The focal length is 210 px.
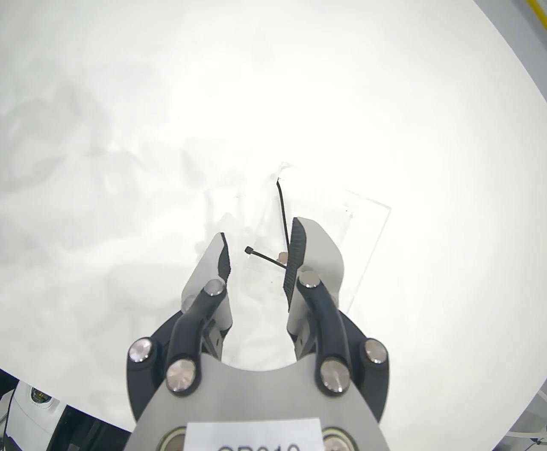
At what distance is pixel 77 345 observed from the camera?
0.175m

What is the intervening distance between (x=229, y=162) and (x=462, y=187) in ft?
0.832

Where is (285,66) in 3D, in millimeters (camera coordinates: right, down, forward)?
(16, -134, 177)

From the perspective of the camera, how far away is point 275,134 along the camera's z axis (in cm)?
18.3

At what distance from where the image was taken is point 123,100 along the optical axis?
0.161m

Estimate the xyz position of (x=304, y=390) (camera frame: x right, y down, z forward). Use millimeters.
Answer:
(10, 46, 55)

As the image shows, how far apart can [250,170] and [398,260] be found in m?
0.180

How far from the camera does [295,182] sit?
0.626 feet

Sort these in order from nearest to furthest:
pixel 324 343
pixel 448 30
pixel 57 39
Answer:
pixel 324 343, pixel 57 39, pixel 448 30

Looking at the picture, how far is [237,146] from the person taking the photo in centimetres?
18.0

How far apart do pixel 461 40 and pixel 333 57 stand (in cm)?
16.0

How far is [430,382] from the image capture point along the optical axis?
0.798ft

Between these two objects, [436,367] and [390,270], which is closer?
[390,270]

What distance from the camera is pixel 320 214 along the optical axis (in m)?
0.198

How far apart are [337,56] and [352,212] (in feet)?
0.475

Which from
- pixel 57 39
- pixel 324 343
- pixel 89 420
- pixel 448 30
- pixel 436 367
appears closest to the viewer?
pixel 324 343

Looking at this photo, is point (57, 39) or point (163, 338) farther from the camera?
point (57, 39)

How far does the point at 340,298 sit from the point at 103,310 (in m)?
0.219

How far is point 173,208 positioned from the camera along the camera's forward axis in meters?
0.177

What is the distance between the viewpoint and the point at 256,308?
0.198 meters

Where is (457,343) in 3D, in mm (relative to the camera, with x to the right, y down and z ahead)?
(240, 156, 244)
